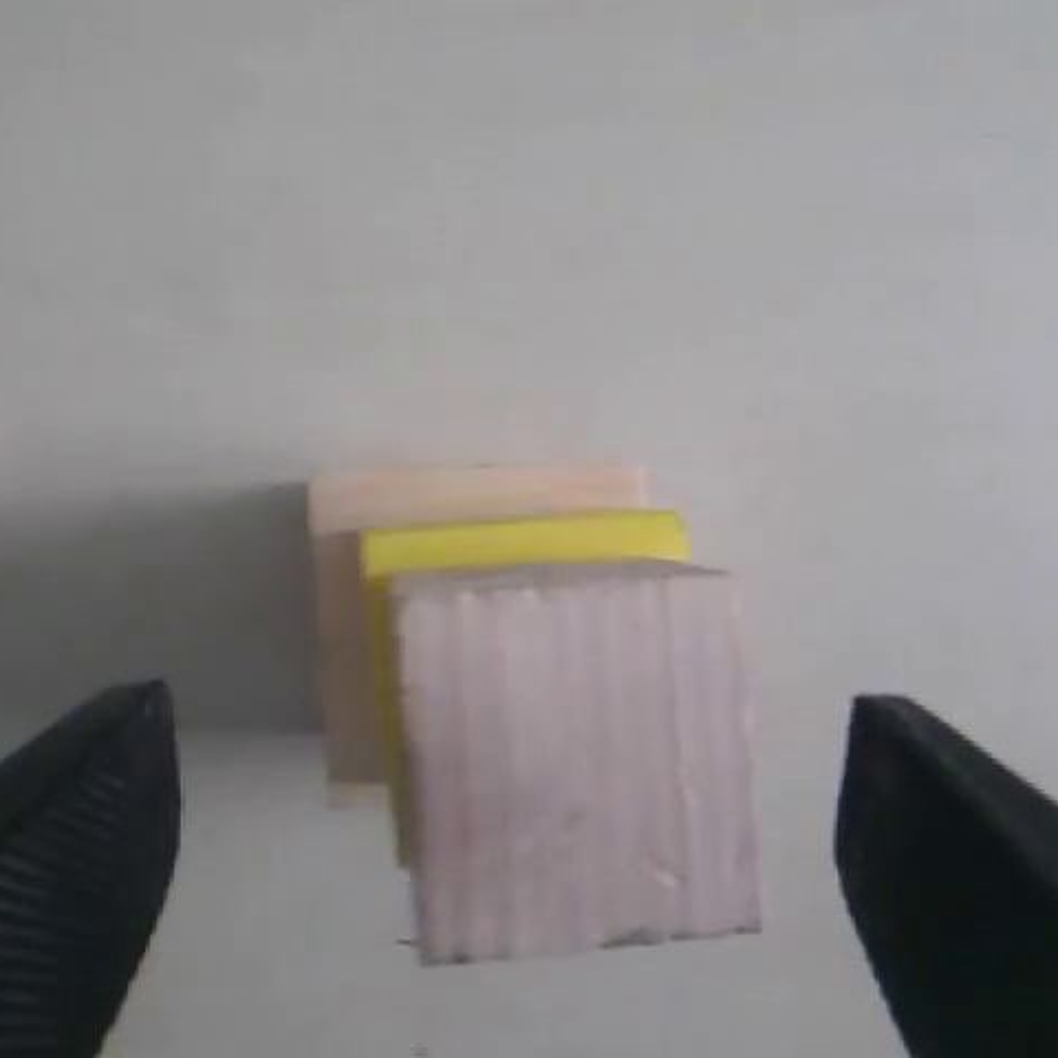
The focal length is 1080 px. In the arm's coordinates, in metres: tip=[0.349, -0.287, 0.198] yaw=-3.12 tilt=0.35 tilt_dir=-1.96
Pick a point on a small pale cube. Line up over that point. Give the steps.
Small pale cube: at (576, 695)
Where the gripper would land: (494, 706)
Offset right in the picture ≈ 0.011 m
Offset up in the picture ≈ 0.002 m
Picture right, in the arm's axes = (cos(yaw), sin(yaw)) = (cos(-3.12), sin(-3.12)) = (-1.000, -0.022)
Picture up, in the arm's axes = (-sin(yaw), cos(yaw)) = (0.022, -1.000)
Move = offset right × picture right + offset up × picture up = 0.011 × (-1.000, -0.022) + 0.002 × (0.022, -1.000) = (-0.011, -0.002) m
New position = tip + move = (0.349, -0.287) + (-0.011, -0.002) = (0.338, -0.289) m
Distance to move = √((-0.011)² + (-0.002)²) = 0.011 m
Lined up before the move (within 0.02 m)? 0.011 < 0.02, so yes
